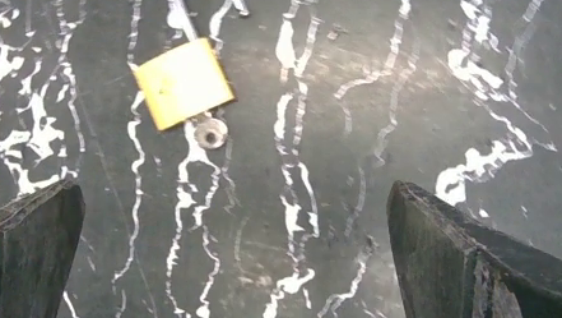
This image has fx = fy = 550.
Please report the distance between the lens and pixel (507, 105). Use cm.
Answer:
About 31.5 centimetres
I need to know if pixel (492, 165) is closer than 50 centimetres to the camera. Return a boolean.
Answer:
True
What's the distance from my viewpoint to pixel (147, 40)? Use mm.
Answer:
About 330 millimetres
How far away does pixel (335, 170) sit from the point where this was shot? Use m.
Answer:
About 0.326 metres
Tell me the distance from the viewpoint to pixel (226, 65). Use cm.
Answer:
About 32.7 centimetres
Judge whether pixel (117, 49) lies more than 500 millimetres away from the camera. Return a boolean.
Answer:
False
